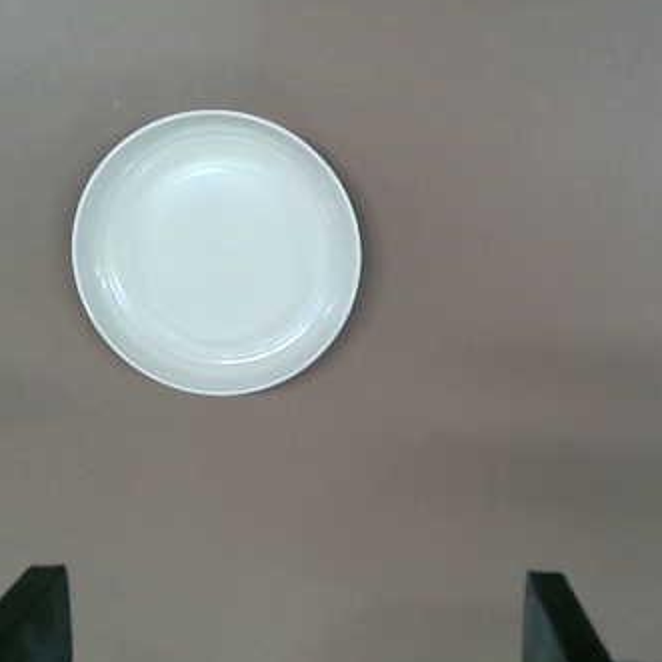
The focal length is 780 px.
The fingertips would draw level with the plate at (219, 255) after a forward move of 40.0 centimetres.
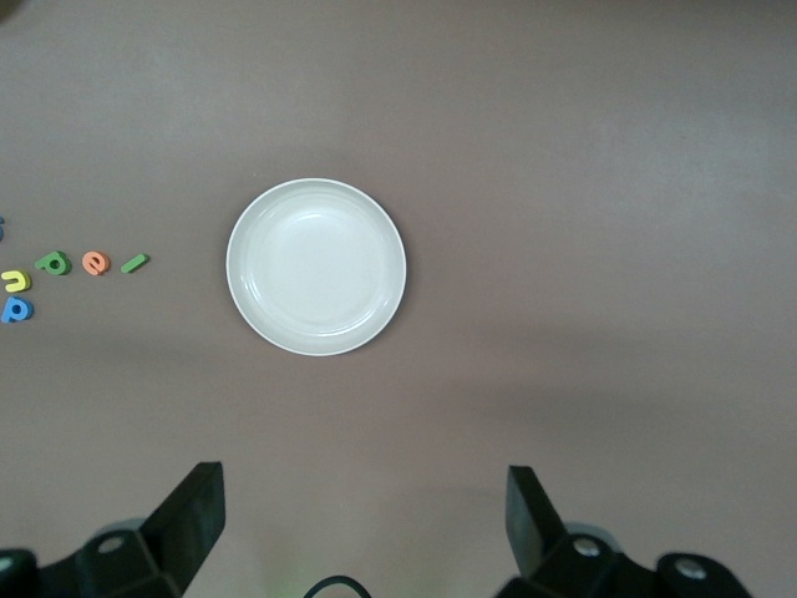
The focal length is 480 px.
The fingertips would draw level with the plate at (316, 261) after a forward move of 39.9 centimetres.
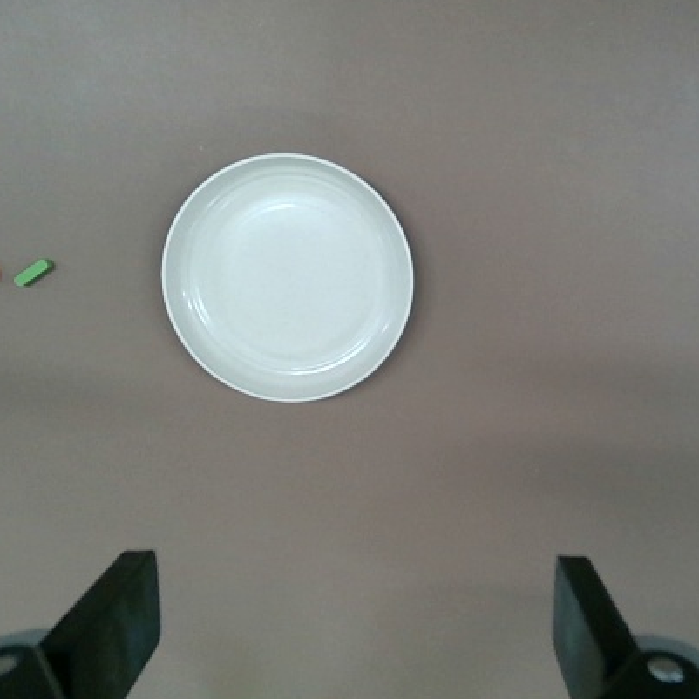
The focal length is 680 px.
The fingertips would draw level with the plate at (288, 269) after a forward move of 39.9 centimetres.
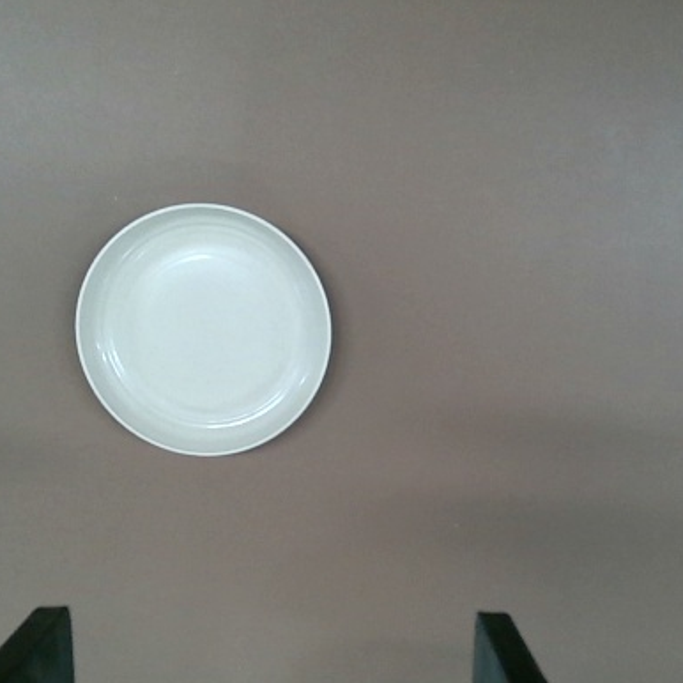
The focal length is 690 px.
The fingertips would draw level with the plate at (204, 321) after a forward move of 39.9 centimetres.
